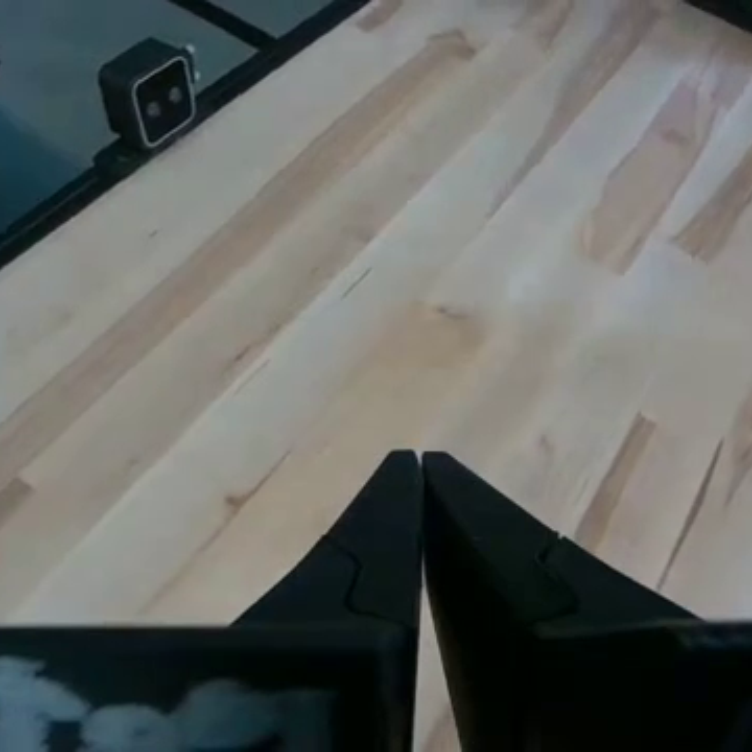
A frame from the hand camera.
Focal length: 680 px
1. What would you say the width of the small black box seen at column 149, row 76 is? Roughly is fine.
2 in
